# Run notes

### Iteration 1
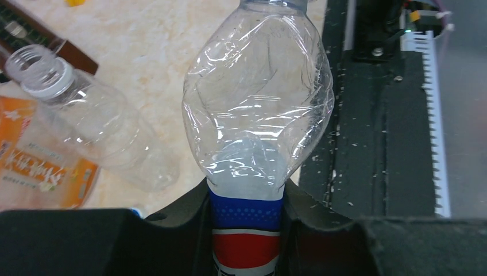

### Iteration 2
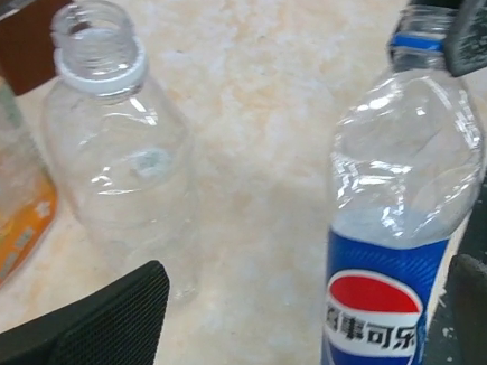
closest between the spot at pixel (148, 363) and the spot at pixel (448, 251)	spot at pixel (148, 363)
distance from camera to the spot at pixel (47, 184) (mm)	353
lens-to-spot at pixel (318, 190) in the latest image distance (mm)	390
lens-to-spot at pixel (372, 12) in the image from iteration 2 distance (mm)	519
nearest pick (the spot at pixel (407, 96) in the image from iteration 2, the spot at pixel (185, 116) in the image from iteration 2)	spot at pixel (407, 96) in the image from iteration 2
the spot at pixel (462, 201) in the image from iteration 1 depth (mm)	277
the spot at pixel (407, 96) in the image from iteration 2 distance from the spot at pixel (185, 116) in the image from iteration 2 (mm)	279
